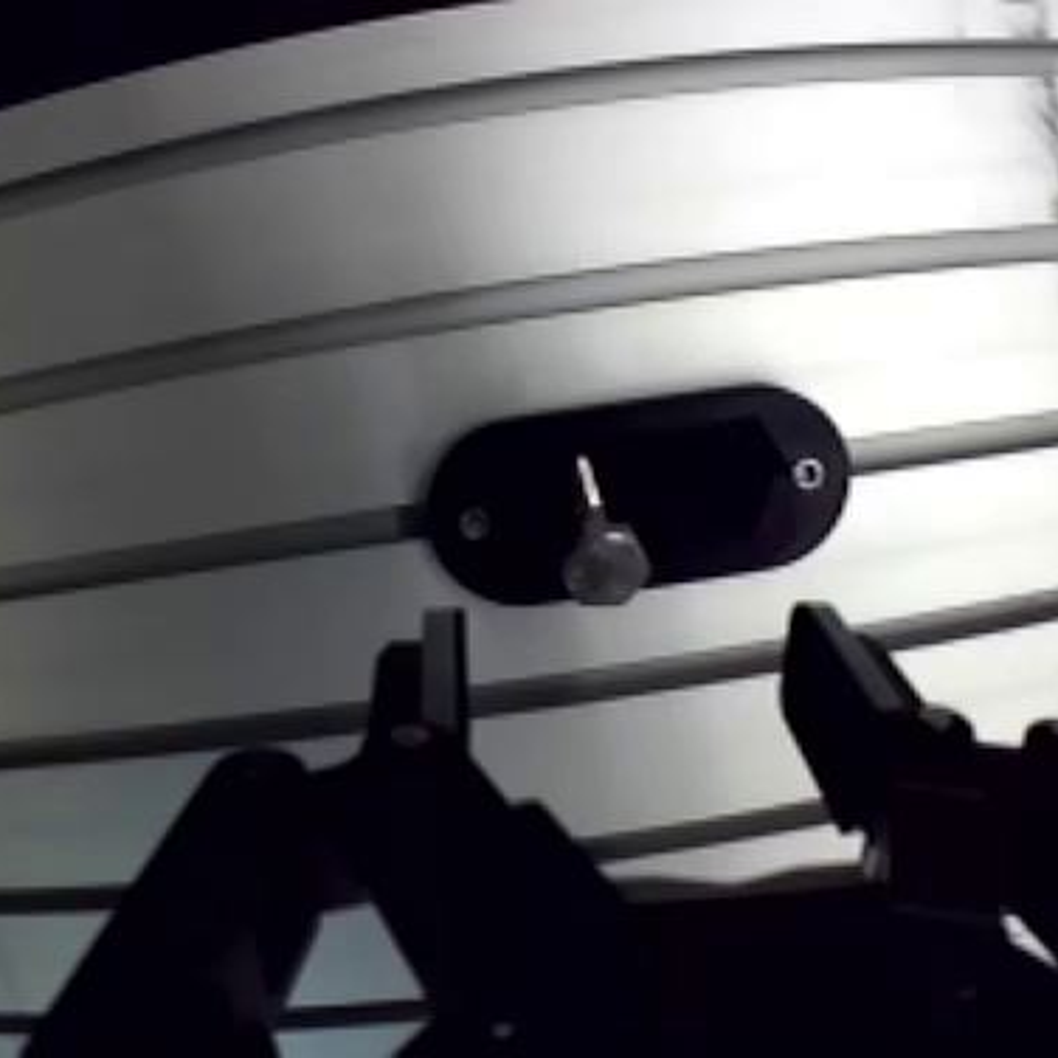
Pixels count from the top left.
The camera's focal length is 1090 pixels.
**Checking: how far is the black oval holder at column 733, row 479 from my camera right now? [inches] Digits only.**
9.8

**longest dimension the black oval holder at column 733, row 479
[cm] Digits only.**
10.6

